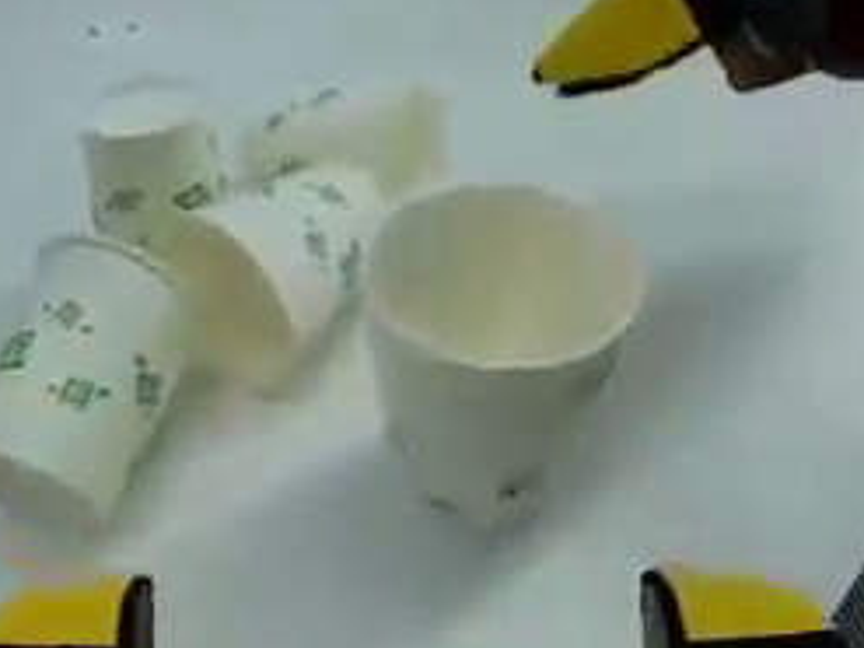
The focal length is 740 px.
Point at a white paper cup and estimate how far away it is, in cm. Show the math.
Location: (386, 134)
Edge pixels: (243, 143), (442, 143)
Span in pixels = 442 − 243 = 199 px
True span ≈ 9.8 cm
Distance from the camera = focal length × true span ÷ span in pixels = 740 × 9.8 ÷ 199 = 36.4 cm
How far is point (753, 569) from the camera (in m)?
0.219
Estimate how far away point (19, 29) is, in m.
0.586
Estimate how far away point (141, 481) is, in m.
0.248
